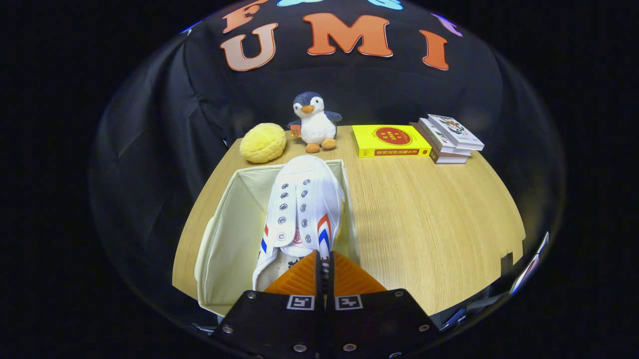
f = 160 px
### Find the yellow book. Give the pixel, then the depth in centimetres.
<390, 141>, 50 cm

### Find the open cream fabric storage box. Give the pixel, then the depth in centimetres.
<224, 239>, 19 cm

### How far off is the penguin toy from whoever took this picture? A rough figure will do. Use a full sentence.
The depth of the penguin toy is 48 cm.

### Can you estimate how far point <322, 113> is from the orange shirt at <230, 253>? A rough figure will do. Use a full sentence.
No orange shirt in view, so I can't say.

### How far is the wooden table at <424, 219> from where the picture was taken? A rough figure will do. Use a full sentence.
Along the camera's viewing axis, the wooden table at <424, 219> is 32 cm out.

